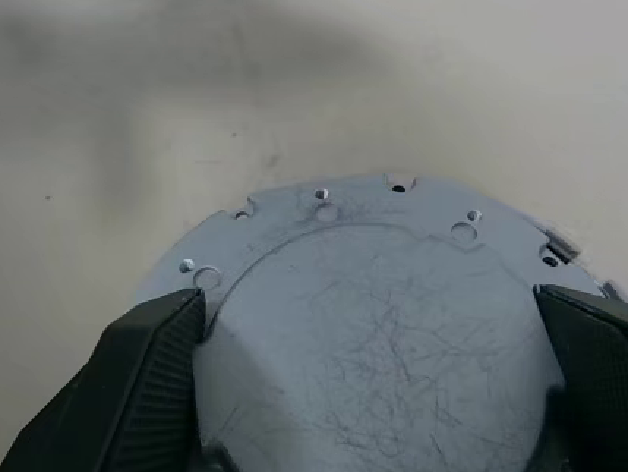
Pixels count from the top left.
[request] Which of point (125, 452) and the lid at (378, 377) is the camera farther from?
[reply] the lid at (378, 377)
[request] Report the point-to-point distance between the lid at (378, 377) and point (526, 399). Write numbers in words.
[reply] two centimetres
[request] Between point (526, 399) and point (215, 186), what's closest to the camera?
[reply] point (526, 399)
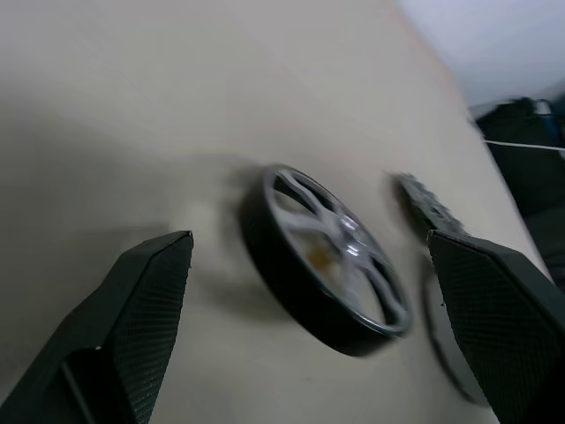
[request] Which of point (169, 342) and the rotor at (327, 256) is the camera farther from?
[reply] the rotor at (327, 256)
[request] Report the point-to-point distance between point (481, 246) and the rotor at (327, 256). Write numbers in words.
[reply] six centimetres
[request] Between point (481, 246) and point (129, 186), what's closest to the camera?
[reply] point (481, 246)
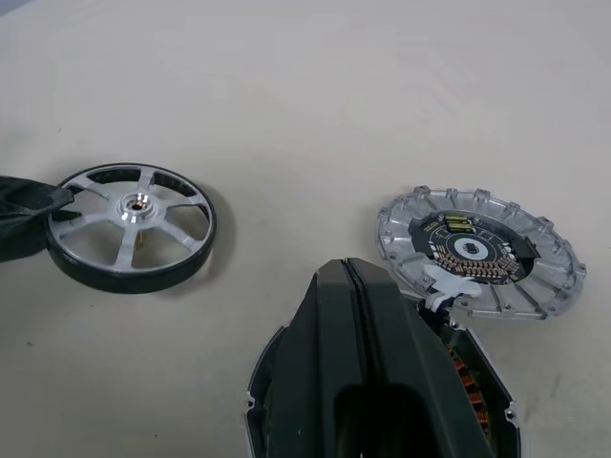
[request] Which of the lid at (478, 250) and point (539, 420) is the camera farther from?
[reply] the lid at (478, 250)
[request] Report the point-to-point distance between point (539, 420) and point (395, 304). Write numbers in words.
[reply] twelve centimetres
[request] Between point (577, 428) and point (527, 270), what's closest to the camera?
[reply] point (577, 428)
